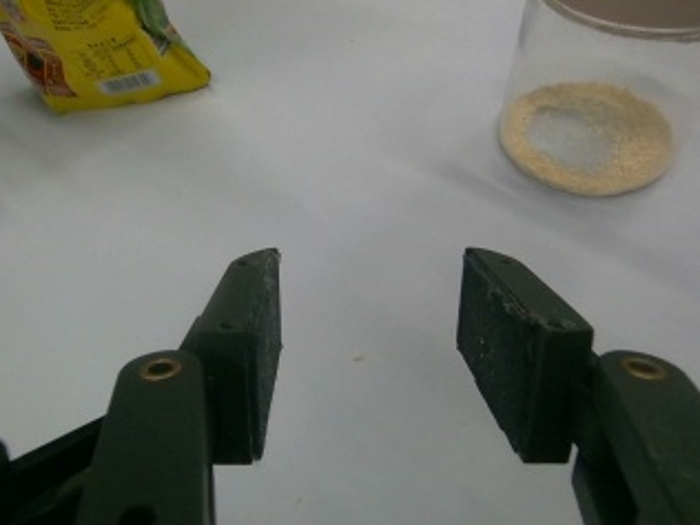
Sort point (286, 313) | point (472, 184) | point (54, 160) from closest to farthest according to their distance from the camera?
point (286, 313) < point (472, 184) < point (54, 160)

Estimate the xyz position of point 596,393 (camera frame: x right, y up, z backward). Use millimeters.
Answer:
(35, -19, -70)

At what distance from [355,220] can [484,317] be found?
5.17 inches

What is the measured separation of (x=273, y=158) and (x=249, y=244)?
56 millimetres

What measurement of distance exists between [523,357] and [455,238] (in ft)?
0.443

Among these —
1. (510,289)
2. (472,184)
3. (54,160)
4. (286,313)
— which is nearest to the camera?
(510,289)

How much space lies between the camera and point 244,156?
0.250m

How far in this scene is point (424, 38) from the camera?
29.5 cm

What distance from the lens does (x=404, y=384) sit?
0.174m

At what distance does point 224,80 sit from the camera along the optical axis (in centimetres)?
28.9

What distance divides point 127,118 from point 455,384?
0.236m

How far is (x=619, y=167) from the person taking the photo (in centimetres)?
20.4

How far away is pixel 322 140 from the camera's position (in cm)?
25.1

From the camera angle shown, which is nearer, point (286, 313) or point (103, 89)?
point (286, 313)

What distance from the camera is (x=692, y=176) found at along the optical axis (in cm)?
21.7

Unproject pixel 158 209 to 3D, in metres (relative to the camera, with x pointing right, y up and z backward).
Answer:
(-0.094, 0.026, -0.234)

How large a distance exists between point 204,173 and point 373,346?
129 millimetres

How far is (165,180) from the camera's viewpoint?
0.805 feet

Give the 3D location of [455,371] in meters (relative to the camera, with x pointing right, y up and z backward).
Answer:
(0.038, -0.039, -0.175)

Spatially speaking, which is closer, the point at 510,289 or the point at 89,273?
the point at 510,289

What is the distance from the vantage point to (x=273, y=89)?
11.03 inches

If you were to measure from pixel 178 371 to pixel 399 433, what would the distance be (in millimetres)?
114

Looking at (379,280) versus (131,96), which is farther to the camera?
(131,96)
